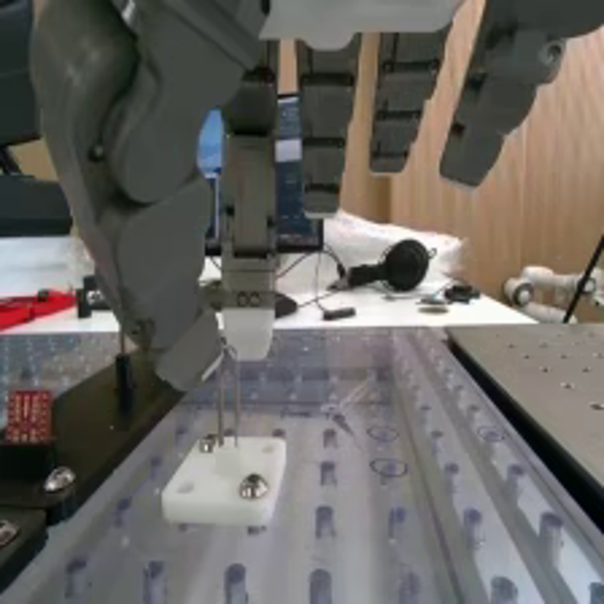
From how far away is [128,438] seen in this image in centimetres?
16.7

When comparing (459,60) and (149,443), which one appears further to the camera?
(459,60)

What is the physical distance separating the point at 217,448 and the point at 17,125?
1358mm

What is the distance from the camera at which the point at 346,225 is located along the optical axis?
1.02 m

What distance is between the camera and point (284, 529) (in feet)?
0.40

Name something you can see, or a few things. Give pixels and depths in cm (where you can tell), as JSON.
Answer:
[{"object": "paper clip", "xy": [222, 405]}, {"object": "dark mount", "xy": [101, 438], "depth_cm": 16.7}, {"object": "red board", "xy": [28, 416], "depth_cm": 15.3}, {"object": "small white block", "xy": [225, 481], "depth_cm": 13.5}]

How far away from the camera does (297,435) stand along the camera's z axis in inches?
6.97

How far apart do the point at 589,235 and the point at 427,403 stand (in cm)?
290.6

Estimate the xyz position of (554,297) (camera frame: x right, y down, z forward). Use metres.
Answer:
(1.600, -0.014, 2.363)

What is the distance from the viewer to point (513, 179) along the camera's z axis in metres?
2.34

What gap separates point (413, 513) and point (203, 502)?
0.07 meters

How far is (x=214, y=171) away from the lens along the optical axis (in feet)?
3.36

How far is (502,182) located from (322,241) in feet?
6.24

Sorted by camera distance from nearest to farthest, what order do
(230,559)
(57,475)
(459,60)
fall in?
(230,559) < (57,475) < (459,60)

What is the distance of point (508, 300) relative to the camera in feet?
7.55

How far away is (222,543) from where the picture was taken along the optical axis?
117mm

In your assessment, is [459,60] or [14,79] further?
[459,60]

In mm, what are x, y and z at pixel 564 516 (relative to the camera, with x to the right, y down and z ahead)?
(86, 54, 122)
